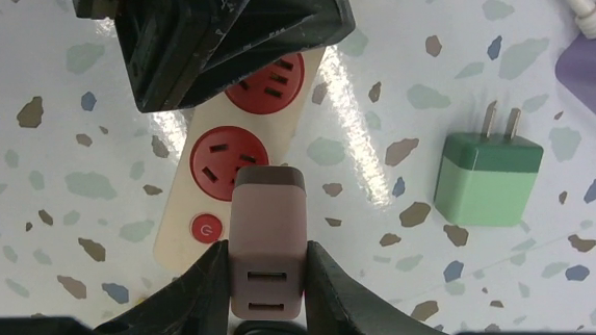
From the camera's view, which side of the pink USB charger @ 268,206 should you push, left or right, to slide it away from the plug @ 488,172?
right
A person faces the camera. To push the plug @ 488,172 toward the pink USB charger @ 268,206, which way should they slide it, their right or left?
right
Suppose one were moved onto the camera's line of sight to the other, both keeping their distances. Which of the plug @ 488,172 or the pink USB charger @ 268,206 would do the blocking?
the pink USB charger
